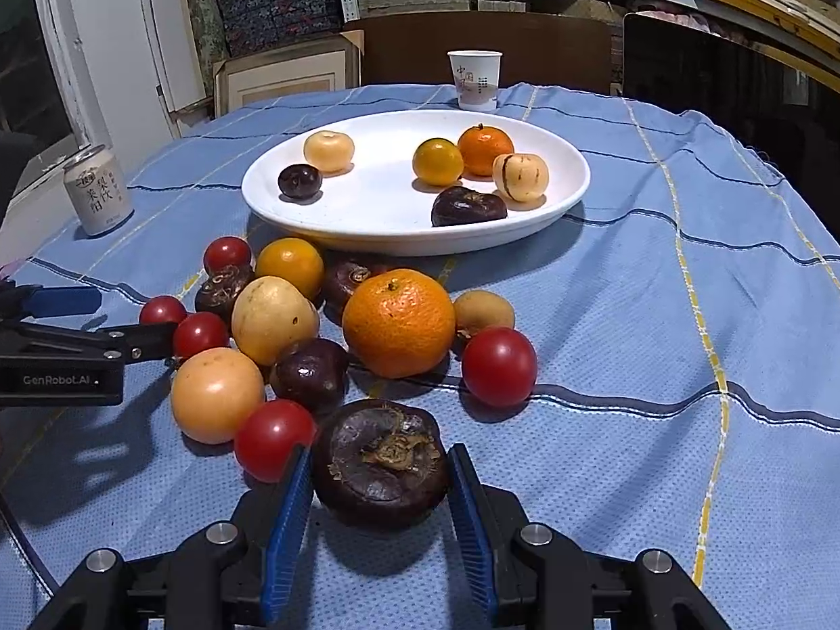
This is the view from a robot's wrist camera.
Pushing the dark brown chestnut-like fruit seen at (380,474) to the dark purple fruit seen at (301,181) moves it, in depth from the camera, farther
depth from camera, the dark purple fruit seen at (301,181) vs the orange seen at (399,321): farther
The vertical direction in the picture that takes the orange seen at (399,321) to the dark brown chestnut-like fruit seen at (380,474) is down.
